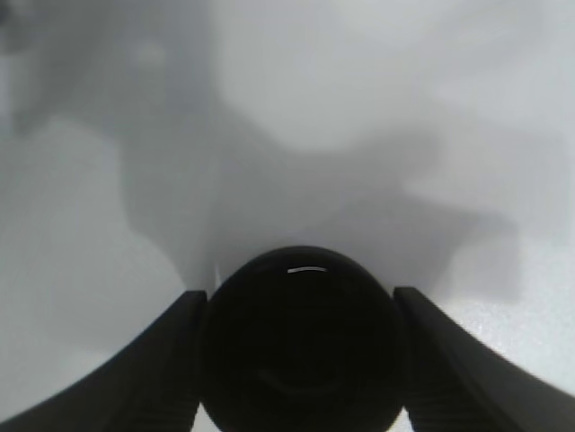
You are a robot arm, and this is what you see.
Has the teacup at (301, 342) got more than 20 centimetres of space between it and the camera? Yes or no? No
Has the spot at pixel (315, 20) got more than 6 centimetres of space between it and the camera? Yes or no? Yes
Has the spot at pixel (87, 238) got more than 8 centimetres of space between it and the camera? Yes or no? Yes
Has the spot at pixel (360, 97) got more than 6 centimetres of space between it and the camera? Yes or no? Yes
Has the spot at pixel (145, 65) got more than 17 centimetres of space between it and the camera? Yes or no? No
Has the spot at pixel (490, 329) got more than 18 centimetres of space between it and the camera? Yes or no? No
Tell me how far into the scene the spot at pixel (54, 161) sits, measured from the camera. 12.8 centimetres
